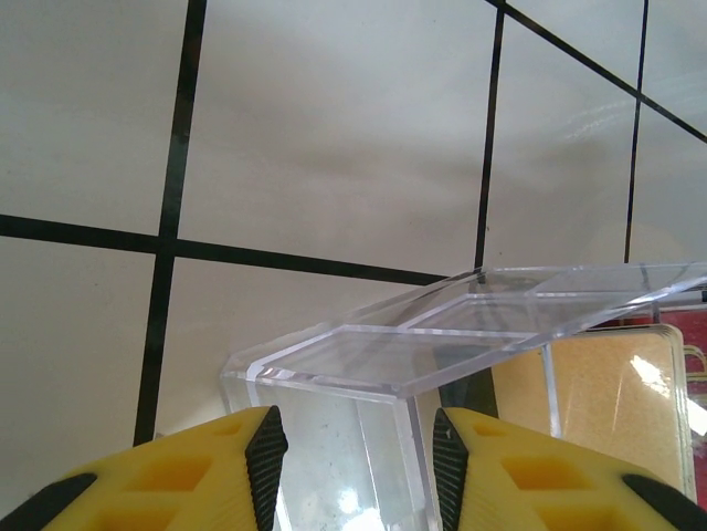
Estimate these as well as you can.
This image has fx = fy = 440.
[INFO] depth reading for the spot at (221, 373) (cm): 10.4
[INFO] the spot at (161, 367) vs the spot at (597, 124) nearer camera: spot at (161, 367)
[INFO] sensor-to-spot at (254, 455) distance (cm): 7.3
